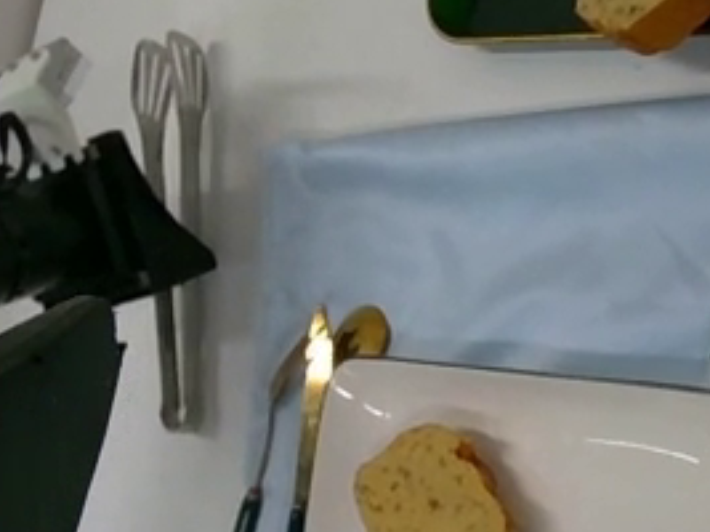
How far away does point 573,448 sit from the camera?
1.580ft

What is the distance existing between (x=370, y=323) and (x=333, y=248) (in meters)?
0.054

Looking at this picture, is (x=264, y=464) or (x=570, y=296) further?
(x=264, y=464)

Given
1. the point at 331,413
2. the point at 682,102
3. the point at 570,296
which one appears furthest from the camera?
the point at 331,413

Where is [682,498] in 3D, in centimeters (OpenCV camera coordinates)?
(13.8, 9.8, 43.8)

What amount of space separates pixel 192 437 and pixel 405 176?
0.233 metres

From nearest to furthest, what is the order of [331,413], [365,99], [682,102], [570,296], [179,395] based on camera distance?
[682,102]
[570,296]
[331,413]
[365,99]
[179,395]

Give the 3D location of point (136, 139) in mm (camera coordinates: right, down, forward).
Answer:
(-160, -94, 786)

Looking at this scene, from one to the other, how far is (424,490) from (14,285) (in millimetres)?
237

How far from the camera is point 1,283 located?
551 mm

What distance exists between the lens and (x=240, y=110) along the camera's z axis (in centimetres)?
70.5

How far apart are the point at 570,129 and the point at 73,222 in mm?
278

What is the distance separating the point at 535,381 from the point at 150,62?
1.379ft

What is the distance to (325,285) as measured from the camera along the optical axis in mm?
623

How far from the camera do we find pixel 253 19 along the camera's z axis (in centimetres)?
71.1

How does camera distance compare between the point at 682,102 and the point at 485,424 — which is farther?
the point at 485,424

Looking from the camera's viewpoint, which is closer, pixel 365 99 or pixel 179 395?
pixel 365 99

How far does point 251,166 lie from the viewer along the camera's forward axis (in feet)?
2.265

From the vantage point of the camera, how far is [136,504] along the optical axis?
0.721 m

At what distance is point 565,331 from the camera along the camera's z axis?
0.507 meters

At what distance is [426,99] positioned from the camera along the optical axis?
593 mm

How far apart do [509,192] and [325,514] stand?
0.642 feet

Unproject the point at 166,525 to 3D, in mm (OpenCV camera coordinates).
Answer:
(-120, 165, 696)
